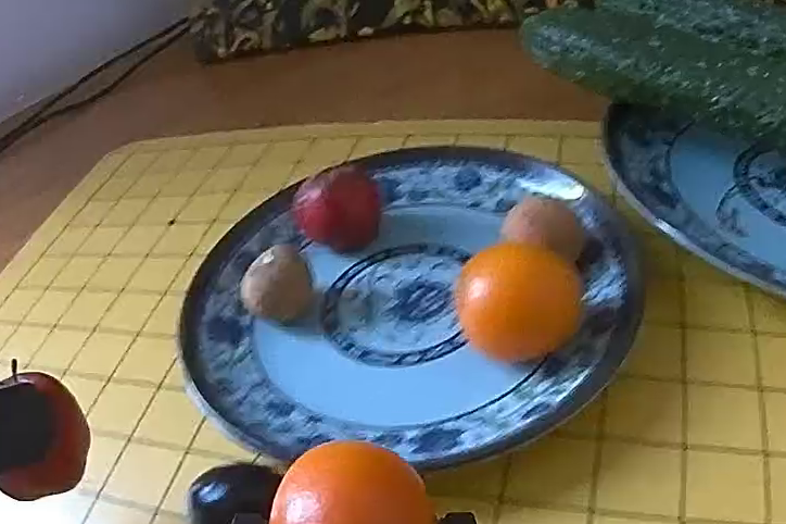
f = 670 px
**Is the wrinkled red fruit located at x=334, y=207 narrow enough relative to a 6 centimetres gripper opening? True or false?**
true

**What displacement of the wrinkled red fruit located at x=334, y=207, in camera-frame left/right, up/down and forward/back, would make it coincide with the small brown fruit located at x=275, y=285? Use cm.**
1.8 centimetres left, 2.8 centimetres down, 1.4 centimetres back

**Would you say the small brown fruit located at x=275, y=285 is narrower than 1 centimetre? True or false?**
false

